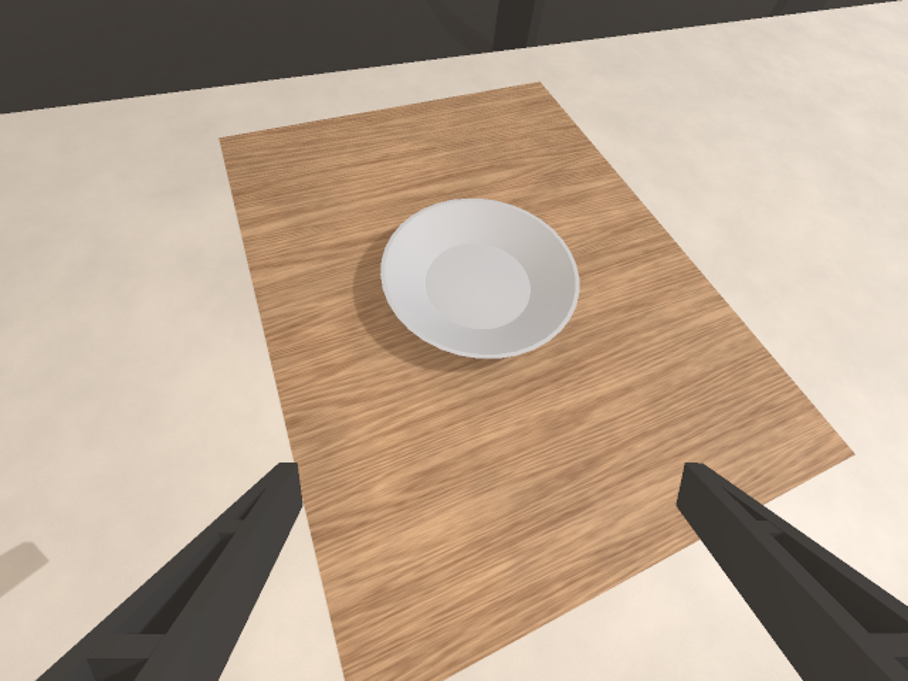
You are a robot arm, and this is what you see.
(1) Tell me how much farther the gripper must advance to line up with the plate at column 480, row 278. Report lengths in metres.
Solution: 0.229 m.
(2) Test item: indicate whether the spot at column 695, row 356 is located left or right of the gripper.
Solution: Right.
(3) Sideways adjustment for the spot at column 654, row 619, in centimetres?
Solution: Right 9.9 cm.
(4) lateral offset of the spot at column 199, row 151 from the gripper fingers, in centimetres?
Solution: Left 23.7 cm.
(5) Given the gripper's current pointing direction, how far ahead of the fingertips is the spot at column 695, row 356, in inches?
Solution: 7.7 in.
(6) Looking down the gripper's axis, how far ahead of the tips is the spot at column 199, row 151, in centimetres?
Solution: 31.7 cm.
